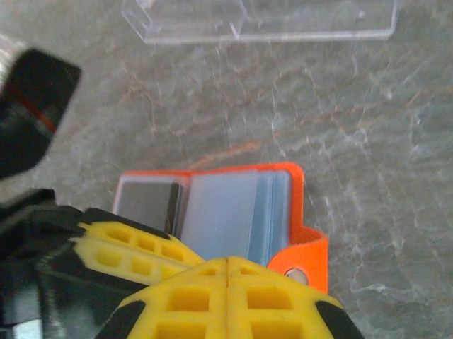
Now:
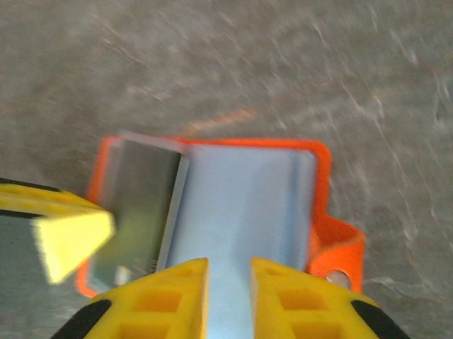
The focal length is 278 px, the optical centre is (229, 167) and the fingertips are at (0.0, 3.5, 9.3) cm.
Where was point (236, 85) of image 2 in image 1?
[244, 121]
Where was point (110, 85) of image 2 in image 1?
[135, 125]
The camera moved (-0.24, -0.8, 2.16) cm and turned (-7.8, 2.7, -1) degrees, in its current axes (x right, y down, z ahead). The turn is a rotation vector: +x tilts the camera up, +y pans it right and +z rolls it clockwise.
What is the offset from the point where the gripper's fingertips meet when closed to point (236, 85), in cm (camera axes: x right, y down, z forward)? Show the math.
Match in image 1: (244, 121)
Lens distortion: small
Corrected for the turn = (244, 121) rotated by (7.8, -2.7, 1) degrees = (232, 81)
Shift in x = 232 − 236 = -4 px, too small to triangulate
Depth ≈ 15.2 cm
Right of the camera = (x − centre x) × depth / focal length = (236 − 229) × 15.2 / 278 = 0.4 cm
Down from the camera = (y − centre y) × depth / focal length = (85 − 167) × 15.2 / 278 = -4.5 cm
Offset = (right, down, depth) − fingertips = (0.4, -4.5, 15.2) − (0.0, 3.5, 9.3) = (0.4, -8.0, 5.9) cm
Between the fingers? no
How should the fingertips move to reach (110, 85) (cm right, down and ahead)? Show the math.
Match in image 1: (135, 125)
Lens distortion: small
Corrected for the turn = (135, 125) rotated by (7.8, -2.7, 1) degrees = (118, 82)
Shift in x = 118 − 110 = 8 px, too small to triangulate
Depth ≈ 19.4 cm
Right of the camera = (x − centre x) × depth / focal length = (110 − 229) × 19.4 / 278 = -8.3 cm
Down from the camera = (y − centre y) × depth / focal length = (85 − 167) × 19.4 / 278 = -5.7 cm
Offset = (right, down, depth) − fingertips = (-8.3, -5.7, 19.4) − (0.0, 3.5, 9.3) = (-8.3, -9.2, 10.1) cm
Between the fingers? no
